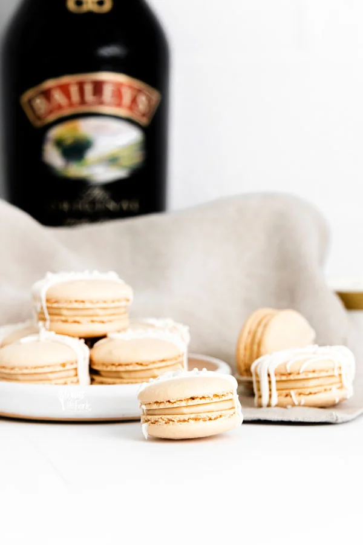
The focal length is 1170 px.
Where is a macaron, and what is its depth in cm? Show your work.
Location: (190, 406)
Opposite edges: (141, 409), (238, 401)
Apparent size = √((238 - 141)² + (409 - 401)²) = 97 px
Real size ≈ 3.8 cm
Depth = focal length · real size / apparent size = 1170 · 3.8 / 97 = 45.8 cm
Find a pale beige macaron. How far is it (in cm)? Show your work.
Location: (304, 376)
Opposite edges: (253, 384), (354, 370)
Apparent size = √((354 - 253)² + (384 - 370)²) = 102 px
Real size ≈ 4.4 cm
Depth = focal length · real size / apparent size = 1170 · 4.4 / 102 = 50.5 cm
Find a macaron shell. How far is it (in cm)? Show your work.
Location: (186, 389)
Opposite edges: (138, 396), (236, 381)
Apparent size = √((236 - 138)² + (396 - 381)²) = 99 px
Real size ≈ 3.8 cm
Depth = focal length · real size / apparent size = 1170 · 3.8 / 99 = 44.9 cm
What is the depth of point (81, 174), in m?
0.697
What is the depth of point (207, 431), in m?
0.453
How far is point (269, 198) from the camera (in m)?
0.679
